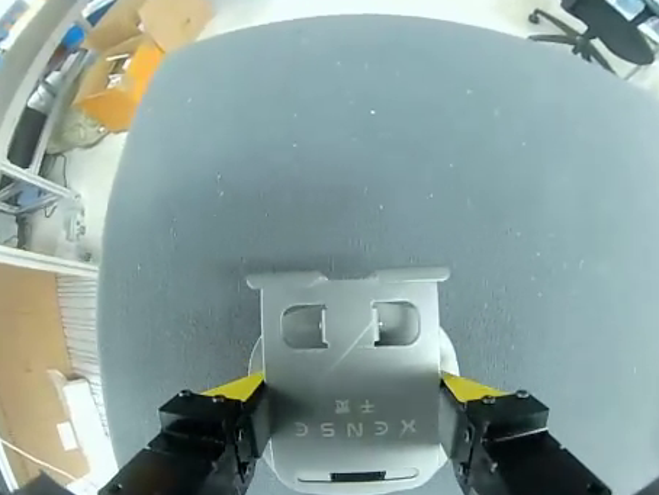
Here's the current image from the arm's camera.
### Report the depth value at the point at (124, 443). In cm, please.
15.1 centimetres.

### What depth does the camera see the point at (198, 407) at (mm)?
75 millimetres.

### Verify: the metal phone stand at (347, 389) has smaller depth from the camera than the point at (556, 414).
Yes.

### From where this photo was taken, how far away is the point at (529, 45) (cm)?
18.1 centimetres.

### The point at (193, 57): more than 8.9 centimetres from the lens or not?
Yes.

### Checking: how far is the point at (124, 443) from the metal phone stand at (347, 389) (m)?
0.192 metres.

